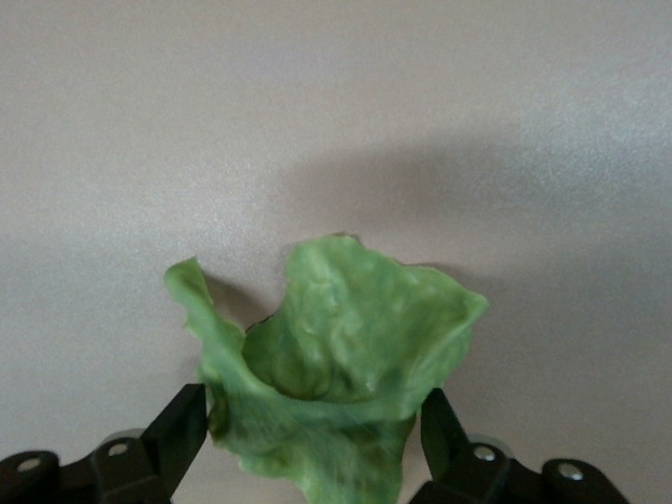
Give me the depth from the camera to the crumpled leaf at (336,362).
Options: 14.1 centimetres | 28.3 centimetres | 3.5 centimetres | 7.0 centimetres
14.1 centimetres
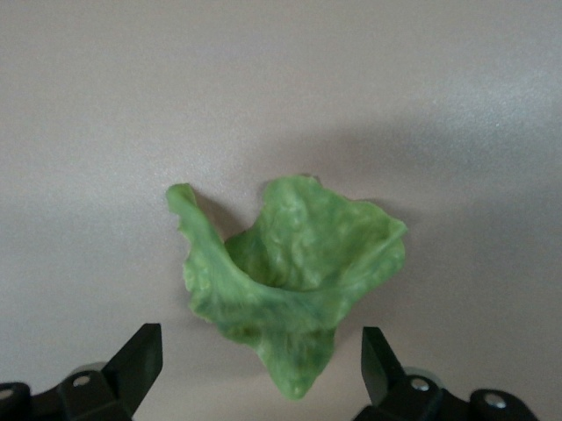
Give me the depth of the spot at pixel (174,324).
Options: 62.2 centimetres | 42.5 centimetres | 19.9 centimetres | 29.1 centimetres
19.9 centimetres
